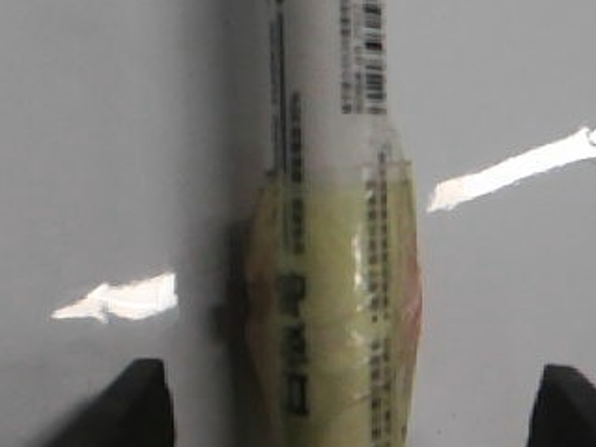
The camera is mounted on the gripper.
**Question:** Depth reading at the point at (21, 202), in cm? A rough figure will do. Don't use digits.
**Answer:** twelve centimetres

**Question:** Pick the farther one: the point at (98, 36) or the point at (475, 21).
**Answer:** the point at (475, 21)

**Question:** depth check: the point at (346, 4) beyond the point at (507, 358)? Reply YES or NO.
**Answer:** NO

**Question:** Say the depth of the point at (255, 318). (in cm) A rough figure will do. Don't use digits.
**Answer:** thirteen centimetres

